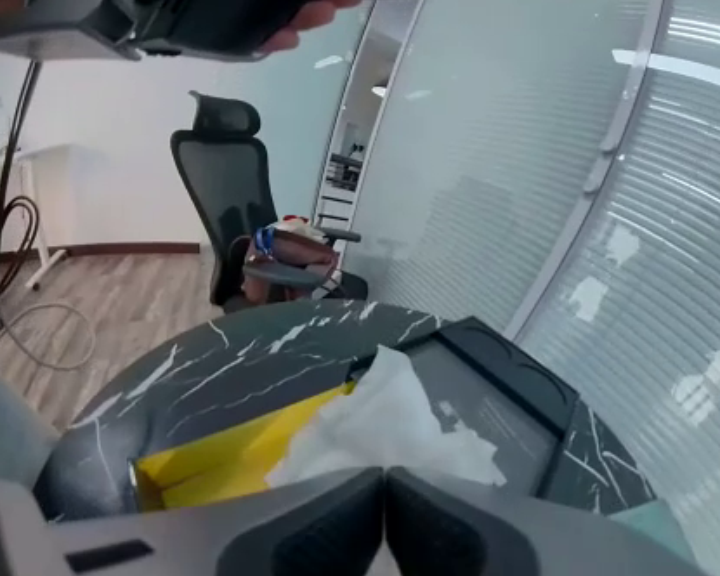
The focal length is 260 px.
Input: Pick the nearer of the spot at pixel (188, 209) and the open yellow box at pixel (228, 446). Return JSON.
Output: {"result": "open yellow box at pixel (228, 446)"}
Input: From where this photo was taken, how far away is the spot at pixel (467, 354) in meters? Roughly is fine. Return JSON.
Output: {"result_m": 0.32}
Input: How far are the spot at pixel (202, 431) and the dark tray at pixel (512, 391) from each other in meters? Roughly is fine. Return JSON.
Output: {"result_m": 0.35}
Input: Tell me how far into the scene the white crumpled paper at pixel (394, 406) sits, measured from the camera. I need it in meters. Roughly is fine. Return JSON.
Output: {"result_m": 0.12}
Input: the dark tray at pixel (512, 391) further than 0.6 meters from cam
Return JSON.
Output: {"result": false}
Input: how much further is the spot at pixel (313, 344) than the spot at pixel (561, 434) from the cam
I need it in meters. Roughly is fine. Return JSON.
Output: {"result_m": 0.14}
